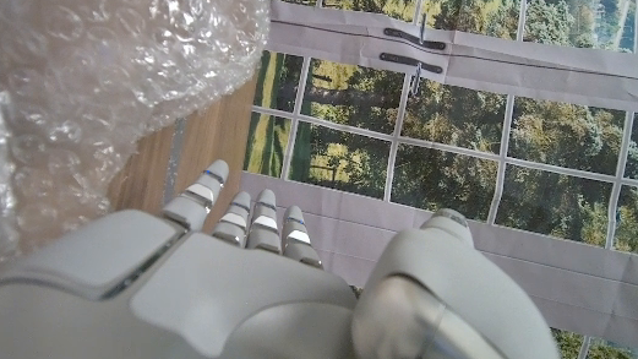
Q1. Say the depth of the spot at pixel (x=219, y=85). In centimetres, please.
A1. approximately 13.5 cm

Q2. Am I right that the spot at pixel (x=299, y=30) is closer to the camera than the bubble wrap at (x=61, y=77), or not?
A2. nope

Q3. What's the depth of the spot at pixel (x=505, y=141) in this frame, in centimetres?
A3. approximately 51.9 cm

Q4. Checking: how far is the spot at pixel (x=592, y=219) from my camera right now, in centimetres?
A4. approximately 50.0 cm

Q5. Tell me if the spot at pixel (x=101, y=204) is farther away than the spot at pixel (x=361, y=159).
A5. nope

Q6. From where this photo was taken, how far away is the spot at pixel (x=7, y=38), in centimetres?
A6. approximately 9.0 cm

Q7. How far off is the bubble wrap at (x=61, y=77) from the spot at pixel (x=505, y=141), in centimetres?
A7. approximately 61.1 cm

